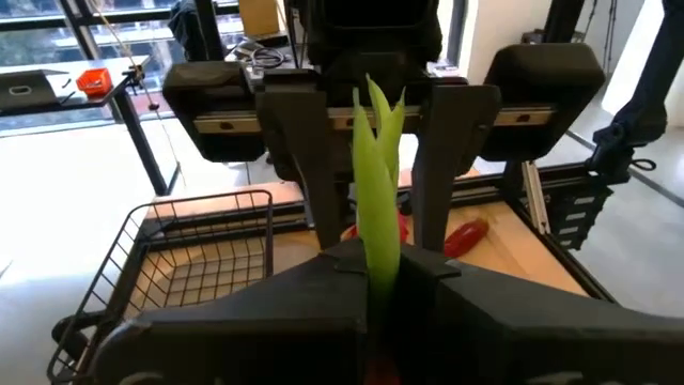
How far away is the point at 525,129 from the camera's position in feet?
0.600

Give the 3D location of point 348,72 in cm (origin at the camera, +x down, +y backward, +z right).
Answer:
(-6.0, -16.7, 0.2)

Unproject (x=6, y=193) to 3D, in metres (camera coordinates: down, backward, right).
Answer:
(-0.020, -2.471, -2.438)

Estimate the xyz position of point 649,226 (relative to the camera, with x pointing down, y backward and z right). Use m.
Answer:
(0.185, -2.086, 1.855)

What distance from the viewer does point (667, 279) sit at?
68.35 inches

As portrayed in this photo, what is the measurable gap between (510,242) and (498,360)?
704 millimetres

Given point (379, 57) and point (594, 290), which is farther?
point (594, 290)

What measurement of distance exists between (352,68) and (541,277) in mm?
581

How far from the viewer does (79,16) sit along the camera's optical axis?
106.87 inches

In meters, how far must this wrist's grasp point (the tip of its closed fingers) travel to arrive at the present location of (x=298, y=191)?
0.714

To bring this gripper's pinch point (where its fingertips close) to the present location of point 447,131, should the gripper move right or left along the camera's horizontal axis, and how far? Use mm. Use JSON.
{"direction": "right", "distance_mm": 37}

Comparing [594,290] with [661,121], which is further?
[661,121]

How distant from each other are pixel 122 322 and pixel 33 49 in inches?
139.16

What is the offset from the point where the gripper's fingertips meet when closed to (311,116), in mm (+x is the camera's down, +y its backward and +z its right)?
(-56, -52, -26)

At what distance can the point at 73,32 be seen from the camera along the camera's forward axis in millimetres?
2788

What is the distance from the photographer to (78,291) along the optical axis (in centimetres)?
168.4

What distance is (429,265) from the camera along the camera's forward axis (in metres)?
0.071

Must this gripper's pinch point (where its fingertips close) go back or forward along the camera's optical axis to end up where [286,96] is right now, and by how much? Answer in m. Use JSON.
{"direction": "forward", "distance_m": 0.051}

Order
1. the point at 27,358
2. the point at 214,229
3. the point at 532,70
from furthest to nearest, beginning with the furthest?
the point at 27,358, the point at 214,229, the point at 532,70

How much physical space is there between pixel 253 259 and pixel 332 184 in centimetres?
53.1

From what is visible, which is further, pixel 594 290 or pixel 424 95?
pixel 594 290

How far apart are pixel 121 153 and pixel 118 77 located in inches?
44.16

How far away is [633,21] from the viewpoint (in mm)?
2840

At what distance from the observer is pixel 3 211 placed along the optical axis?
230.1cm

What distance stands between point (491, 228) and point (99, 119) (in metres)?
3.762

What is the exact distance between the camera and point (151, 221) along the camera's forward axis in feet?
2.305

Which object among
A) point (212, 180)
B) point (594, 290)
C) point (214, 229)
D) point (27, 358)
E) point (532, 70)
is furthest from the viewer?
point (212, 180)
